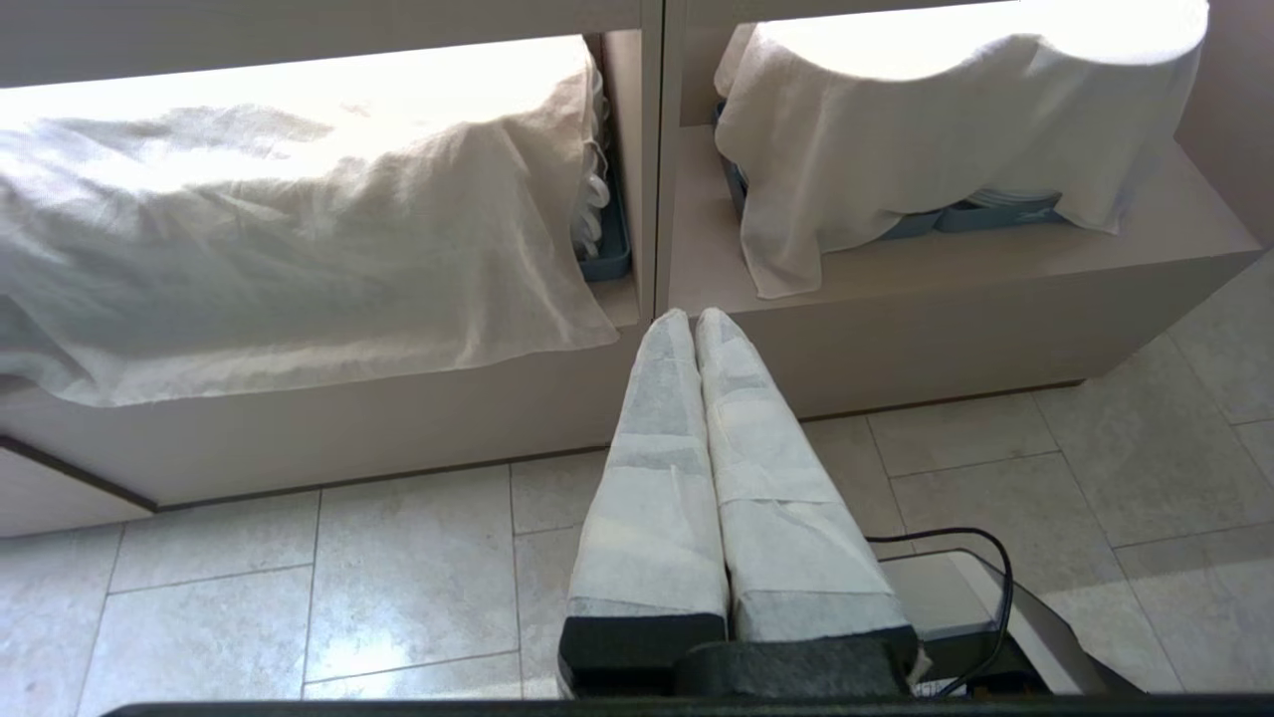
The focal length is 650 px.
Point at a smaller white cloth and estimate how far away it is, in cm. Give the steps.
Position in the image: (895, 128)
Edges: (733, 163), (1178, 125)
Size in pixels = √((1178 - 733)² + (163 - 125)²) = 447 px
Physical size ≈ 52.0 cm
Depth = focal length × physical size / size in pixels = 650 × 52.0 / 447 = 75.6 cm
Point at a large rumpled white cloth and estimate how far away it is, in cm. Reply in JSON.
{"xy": [288, 249], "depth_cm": 72.2}
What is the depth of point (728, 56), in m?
0.77
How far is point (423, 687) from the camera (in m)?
0.99
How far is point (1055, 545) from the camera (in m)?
1.12
